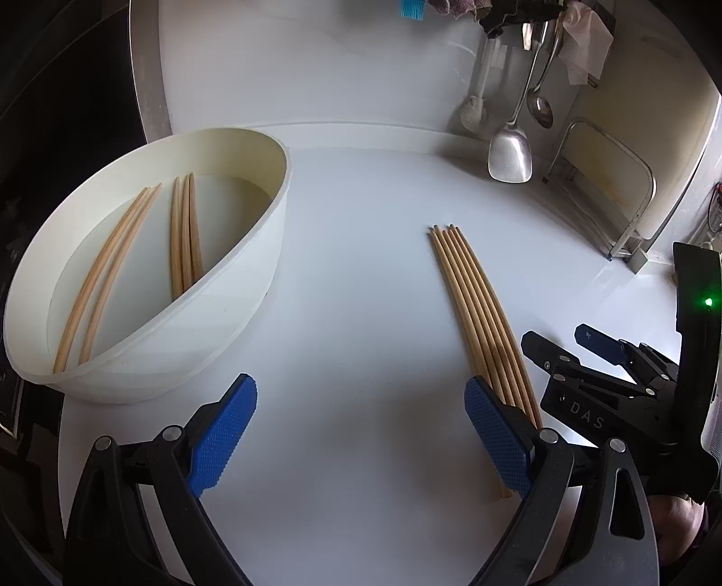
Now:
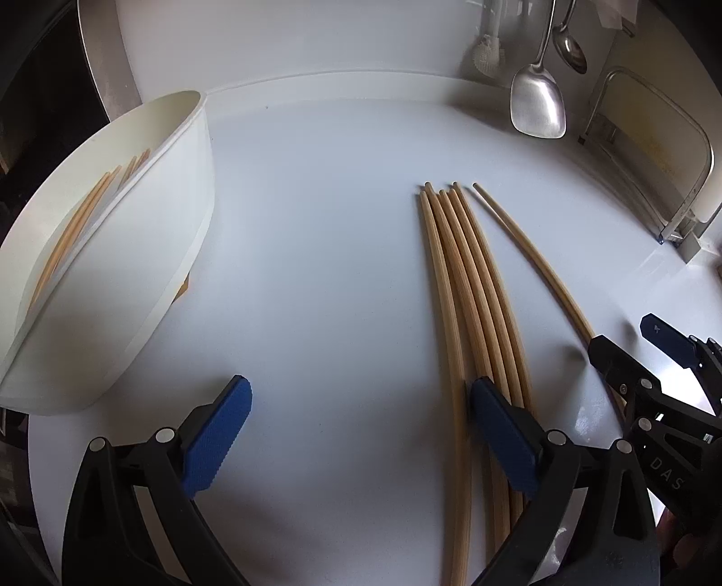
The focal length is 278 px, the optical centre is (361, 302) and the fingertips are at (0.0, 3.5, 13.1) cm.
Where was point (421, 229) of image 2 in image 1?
[437, 262]
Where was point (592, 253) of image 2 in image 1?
[550, 274]
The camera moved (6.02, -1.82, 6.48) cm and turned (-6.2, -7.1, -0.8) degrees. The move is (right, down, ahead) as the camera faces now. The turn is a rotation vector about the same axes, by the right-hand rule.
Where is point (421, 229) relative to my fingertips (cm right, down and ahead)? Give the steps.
Match in image 1: (437, 262)
Lens distortion: small
Corrected for the turn = (437, 262) rotated by (6.2, 7.1, 0.8) degrees = (479, 230)
Shift in x = 479 - 421 = 58 px
Pixels from centre = 479 - 361 = 118 px
Depth = (focal length * move right - pixels from centre * move ahead) / shift = (278 * 6.02 - 118 * 6.48) / 58 = (1673.56 - 764.64) / 58 = 908.92 / 58 = 15.7 cm
Right of the camera ~ 3.6 cm
Down from the camera ~ -4.3 cm
From the fingertips = (right, down, depth) - fingertips = (3.6, -4.3, 15.7) - (0.0, 3.5, 13.1) = (3.6, -7.8, 2.6) cm
Would the fingertips close on that exact spot? no
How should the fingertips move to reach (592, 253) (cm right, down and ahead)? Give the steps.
Match in image 1: (550, 274)
Lens distortion: too large to triangulate
Estimated depth ~ 15.8 cm
Right of the camera ~ 18.1 cm
Down from the camera ~ -3.8 cm
From the fingertips = (right, down, depth) - fingertips = (18.1, -3.8, 15.8) - (0.0, 3.5, 13.1) = (18.1, -7.3, 2.7) cm
Would the fingertips close on that exact spot? no
